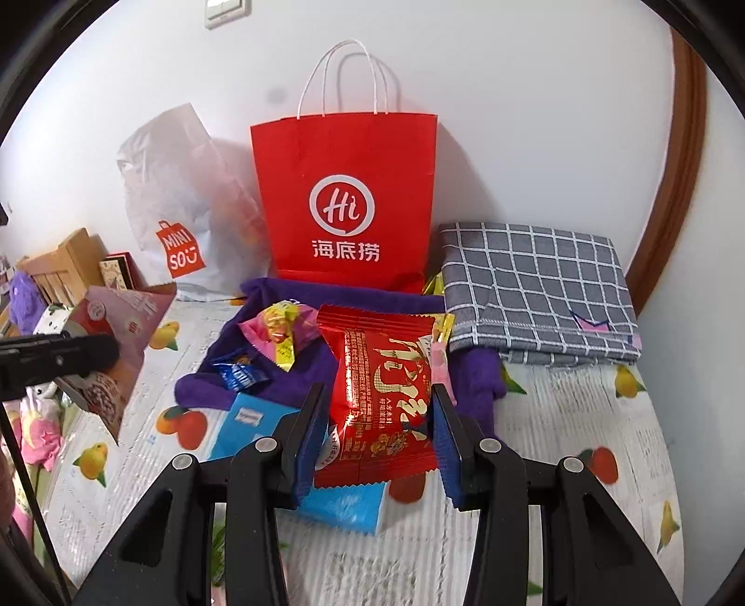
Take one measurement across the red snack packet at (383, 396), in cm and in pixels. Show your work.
True size ≈ 3.7 cm
Endpoints: (332, 396), (429, 397)
Size in the image = √((429 - 332)² + (397 - 396)²) = 97 px
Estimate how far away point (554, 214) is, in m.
0.405
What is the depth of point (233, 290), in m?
0.426
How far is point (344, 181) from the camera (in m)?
0.313
